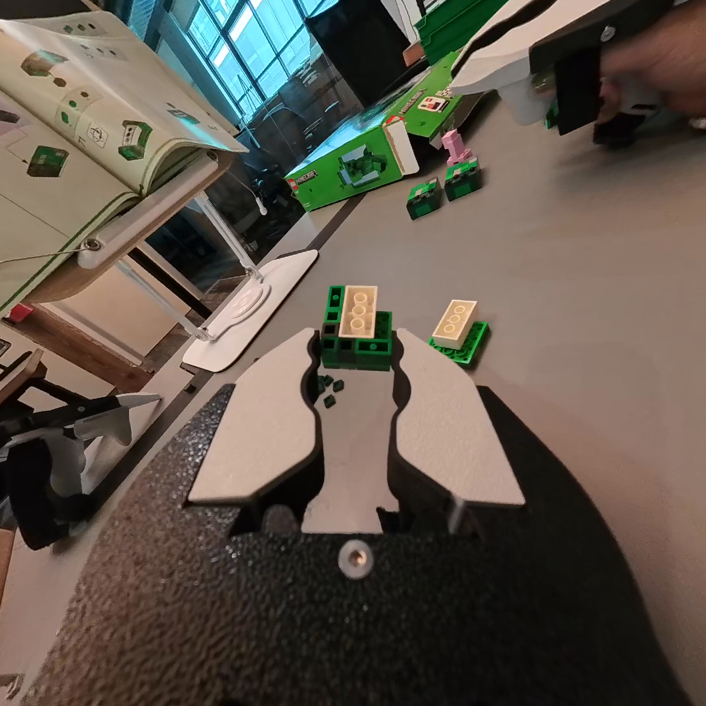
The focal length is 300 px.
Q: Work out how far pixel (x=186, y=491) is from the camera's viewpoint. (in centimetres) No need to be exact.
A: approximately 6 centimetres
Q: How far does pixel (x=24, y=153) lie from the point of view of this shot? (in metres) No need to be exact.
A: approximately 0.25 metres
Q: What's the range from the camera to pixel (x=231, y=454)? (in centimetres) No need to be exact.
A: approximately 7 centimetres
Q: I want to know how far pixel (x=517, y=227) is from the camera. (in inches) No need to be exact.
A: approximately 9 inches
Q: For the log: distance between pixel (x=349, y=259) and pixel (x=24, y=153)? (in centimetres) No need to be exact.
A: approximately 30 centimetres
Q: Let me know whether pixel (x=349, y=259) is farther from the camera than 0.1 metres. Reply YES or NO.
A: YES
